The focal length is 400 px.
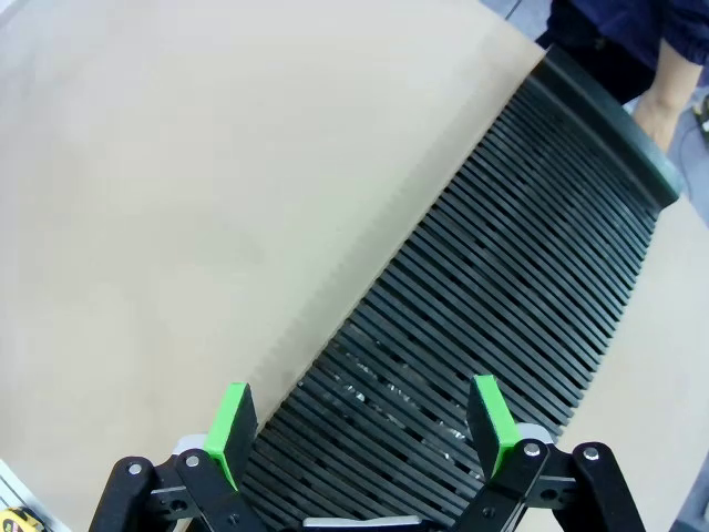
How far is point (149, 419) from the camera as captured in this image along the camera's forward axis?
0.23m

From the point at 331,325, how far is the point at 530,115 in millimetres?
221

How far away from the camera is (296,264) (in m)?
0.26

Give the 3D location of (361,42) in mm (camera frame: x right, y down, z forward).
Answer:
(5, -189, 291)

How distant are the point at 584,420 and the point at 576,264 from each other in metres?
0.12

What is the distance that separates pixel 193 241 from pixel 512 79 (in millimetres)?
294

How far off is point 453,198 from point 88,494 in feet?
1.09

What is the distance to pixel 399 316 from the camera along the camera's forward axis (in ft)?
0.79

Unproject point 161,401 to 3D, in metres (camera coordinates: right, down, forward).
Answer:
(-0.127, 0.083, 0.232)

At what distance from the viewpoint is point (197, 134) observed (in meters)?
0.26

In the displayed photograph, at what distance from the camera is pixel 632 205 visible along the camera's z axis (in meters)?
0.28

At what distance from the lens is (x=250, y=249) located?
255 millimetres

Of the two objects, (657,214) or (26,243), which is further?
(657,214)

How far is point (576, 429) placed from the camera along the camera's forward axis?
0.855 feet

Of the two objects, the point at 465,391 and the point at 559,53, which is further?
the point at 559,53

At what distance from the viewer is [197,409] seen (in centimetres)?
23.5
